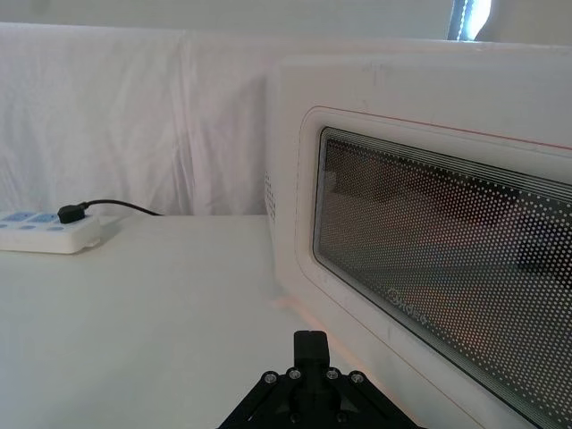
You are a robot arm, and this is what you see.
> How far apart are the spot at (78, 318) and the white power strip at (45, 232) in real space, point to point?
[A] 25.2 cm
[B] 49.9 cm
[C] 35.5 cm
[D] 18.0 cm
D
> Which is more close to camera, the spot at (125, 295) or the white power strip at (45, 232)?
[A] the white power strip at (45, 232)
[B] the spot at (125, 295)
B
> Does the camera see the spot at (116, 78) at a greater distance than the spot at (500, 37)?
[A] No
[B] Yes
A
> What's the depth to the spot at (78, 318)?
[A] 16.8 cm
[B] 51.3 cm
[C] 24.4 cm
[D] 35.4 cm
D
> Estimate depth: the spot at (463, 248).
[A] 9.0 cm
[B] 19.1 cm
B
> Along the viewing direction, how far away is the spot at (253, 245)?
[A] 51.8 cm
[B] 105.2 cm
A
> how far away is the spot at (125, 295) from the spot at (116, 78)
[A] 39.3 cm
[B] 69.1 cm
A
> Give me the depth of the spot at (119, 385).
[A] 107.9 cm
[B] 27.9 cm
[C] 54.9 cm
B
